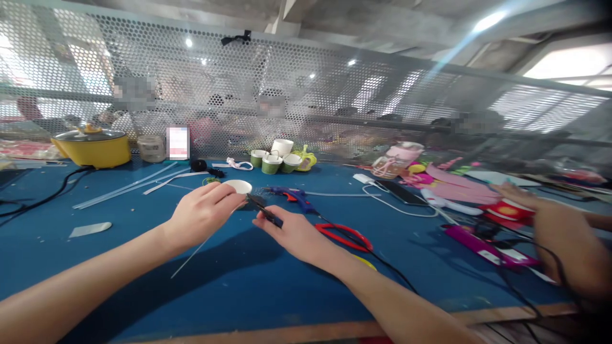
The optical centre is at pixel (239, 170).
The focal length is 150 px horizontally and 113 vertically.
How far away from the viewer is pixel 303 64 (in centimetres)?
776.7

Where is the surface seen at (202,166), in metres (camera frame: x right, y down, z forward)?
(-0.127, -0.016, 0.520)

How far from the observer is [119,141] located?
0.472 metres

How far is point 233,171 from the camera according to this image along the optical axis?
0.552 m

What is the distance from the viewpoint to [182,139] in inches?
23.03

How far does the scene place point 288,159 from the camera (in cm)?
55.5

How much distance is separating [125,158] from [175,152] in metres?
0.159

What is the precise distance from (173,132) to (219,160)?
224mm

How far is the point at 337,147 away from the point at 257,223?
3.312 ft

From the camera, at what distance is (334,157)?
83.1 centimetres

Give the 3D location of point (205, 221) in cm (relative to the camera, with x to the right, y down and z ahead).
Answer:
(-3.8, 7.5, 16.4)

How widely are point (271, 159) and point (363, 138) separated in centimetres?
83.4

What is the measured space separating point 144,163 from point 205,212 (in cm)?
51.3

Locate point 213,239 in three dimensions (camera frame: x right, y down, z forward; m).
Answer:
(-0.052, 0.178, 0.291)

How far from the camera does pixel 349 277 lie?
17.6cm

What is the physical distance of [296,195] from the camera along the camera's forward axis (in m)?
0.416

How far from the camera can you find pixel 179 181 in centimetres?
46.5

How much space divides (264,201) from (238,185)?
111mm
